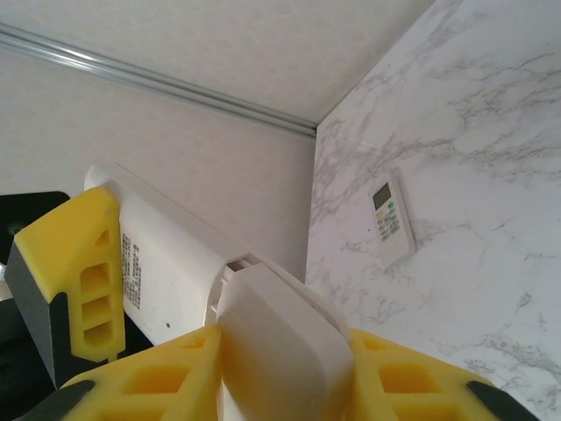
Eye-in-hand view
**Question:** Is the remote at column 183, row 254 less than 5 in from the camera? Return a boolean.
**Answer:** True

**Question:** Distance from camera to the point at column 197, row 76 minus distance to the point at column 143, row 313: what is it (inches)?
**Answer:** 25.4 in.

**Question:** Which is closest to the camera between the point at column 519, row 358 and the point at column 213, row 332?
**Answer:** The point at column 213, row 332 is closer to the camera.

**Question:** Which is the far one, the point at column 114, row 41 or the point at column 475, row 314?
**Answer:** That would be the point at column 114, row 41.

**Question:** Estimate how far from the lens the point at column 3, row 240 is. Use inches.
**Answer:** The camera is 6.9 in from the point at column 3, row 240.

